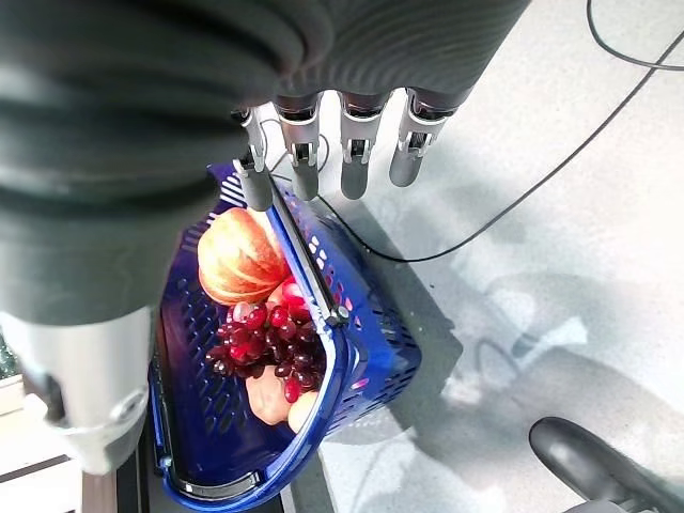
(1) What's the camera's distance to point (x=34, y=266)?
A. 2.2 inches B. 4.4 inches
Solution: A. 2.2 inches
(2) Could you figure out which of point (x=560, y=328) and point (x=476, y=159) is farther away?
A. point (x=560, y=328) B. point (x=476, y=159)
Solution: B. point (x=476, y=159)
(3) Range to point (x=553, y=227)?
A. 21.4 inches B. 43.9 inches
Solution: A. 21.4 inches
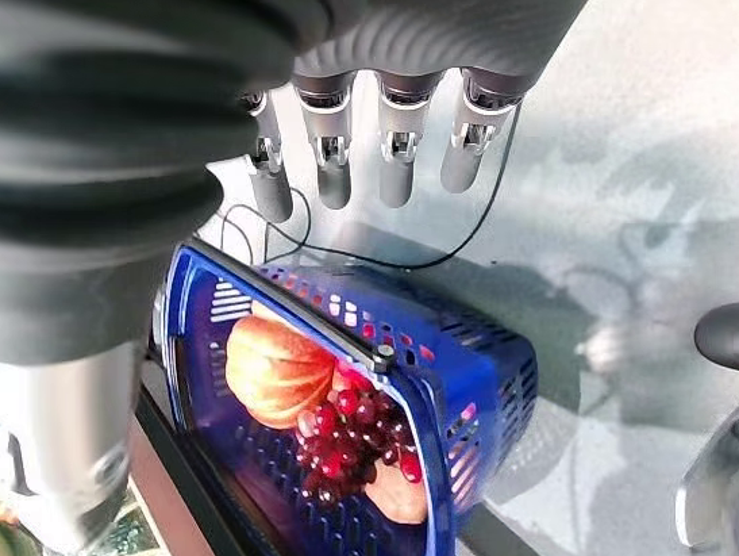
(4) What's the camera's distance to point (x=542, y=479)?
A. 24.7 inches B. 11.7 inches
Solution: A. 24.7 inches
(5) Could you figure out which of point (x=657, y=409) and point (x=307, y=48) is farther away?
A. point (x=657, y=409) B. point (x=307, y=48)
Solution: A. point (x=657, y=409)
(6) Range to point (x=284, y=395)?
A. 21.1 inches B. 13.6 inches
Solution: A. 21.1 inches
